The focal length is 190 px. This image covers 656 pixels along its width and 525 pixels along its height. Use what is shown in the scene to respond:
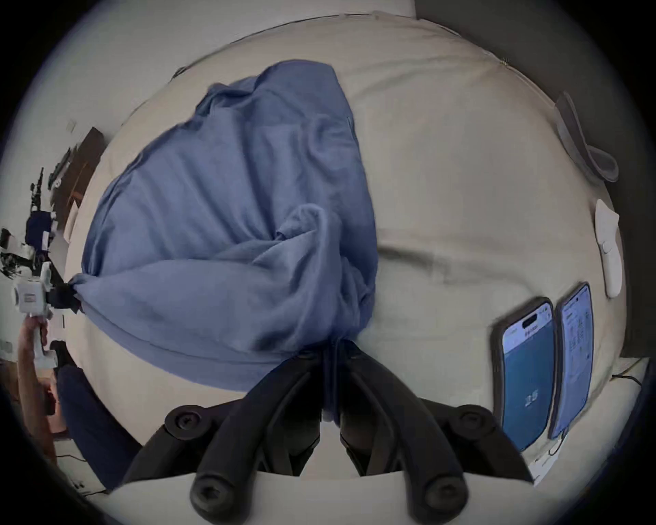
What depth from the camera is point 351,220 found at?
0.14 m

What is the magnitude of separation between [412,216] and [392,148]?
0.07 m

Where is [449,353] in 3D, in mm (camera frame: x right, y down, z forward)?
(90, 67, 115)

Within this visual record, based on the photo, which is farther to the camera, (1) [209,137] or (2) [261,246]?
(1) [209,137]

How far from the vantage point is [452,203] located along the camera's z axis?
13.5cm

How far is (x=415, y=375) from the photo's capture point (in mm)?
117

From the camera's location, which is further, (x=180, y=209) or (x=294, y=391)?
(x=180, y=209)

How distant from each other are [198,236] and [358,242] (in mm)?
142

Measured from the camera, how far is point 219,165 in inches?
6.35

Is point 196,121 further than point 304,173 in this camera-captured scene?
Yes

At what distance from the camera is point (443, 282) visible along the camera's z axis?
0.414 ft

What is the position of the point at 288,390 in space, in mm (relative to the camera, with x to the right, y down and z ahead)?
(-15, 50, 64)

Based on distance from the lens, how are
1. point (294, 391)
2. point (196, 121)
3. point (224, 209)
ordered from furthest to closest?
1. point (196, 121)
2. point (224, 209)
3. point (294, 391)

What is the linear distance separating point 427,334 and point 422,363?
0.02 metres

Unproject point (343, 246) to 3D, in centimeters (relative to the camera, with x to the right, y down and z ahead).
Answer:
(1.1, -1.2, 13.6)

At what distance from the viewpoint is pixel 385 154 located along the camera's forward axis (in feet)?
0.50

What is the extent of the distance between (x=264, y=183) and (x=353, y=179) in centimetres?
7.6

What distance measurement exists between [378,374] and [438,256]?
0.10 metres

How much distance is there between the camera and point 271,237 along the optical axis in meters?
0.14

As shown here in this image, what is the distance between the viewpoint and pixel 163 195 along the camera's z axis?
0.17 m

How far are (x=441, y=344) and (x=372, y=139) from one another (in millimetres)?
186

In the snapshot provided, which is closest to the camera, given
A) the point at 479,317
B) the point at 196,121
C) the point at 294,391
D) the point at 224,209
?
the point at 294,391

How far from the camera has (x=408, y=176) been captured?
0.14 meters
